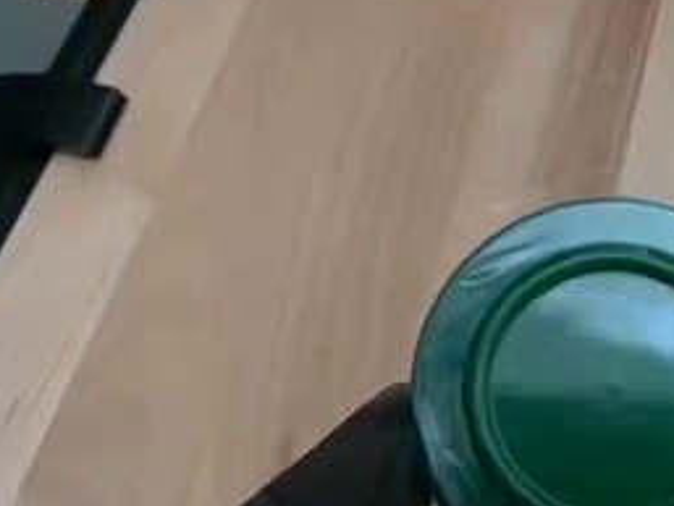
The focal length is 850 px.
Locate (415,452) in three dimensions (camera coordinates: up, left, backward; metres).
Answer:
(-0.021, -0.008, -0.090)

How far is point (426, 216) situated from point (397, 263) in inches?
0.66

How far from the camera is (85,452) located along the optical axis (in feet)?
0.814

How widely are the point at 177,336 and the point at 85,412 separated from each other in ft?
0.103

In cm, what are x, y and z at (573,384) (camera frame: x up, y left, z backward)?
(-1.3, -2.4, -8.3)

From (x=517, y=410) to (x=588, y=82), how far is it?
0.629 feet

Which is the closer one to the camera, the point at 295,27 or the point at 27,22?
the point at 295,27

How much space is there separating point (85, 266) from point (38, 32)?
1431mm

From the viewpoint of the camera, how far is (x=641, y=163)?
0.771 feet

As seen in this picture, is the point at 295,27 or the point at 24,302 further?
the point at 295,27

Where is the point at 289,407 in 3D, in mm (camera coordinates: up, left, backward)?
(-41, 11, -235)

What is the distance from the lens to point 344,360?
0.236 meters

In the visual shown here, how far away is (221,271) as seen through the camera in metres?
0.262

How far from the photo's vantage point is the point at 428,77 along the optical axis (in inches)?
10.73

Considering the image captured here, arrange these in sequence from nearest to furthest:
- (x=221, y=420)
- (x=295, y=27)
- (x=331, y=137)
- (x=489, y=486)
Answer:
(x=489, y=486) < (x=221, y=420) < (x=331, y=137) < (x=295, y=27)

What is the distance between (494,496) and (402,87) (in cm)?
20.5

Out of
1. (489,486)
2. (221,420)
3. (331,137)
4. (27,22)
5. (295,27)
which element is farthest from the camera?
(27,22)

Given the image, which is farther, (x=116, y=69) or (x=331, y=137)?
(x=116, y=69)

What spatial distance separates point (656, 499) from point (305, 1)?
25.4 centimetres

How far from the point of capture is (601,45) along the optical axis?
0.258m

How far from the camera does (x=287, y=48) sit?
0.296 metres

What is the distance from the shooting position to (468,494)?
8.5 centimetres

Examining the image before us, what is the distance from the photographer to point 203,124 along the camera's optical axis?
0.291m
